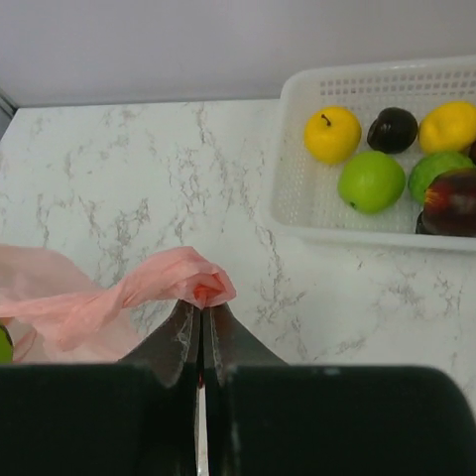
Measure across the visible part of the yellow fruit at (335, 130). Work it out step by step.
Real size ≈ 7.6 cm
Edges: (312, 154), (353, 114)
Size in the image = √((353 − 312)² + (154 − 114)²) = 57 px
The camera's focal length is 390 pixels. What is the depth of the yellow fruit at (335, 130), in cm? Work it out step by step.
Distance = focal length × real size ÷ size in the image = 390 × 7.6 ÷ 57 = 52.0 cm
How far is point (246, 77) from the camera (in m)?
0.687
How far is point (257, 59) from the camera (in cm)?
64.4
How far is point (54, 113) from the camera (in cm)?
86.6
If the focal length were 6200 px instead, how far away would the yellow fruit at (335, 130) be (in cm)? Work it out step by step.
Distance = focal length × real size ÷ size in the image = 6200 × 7.6 ÷ 57 = 826.7 cm
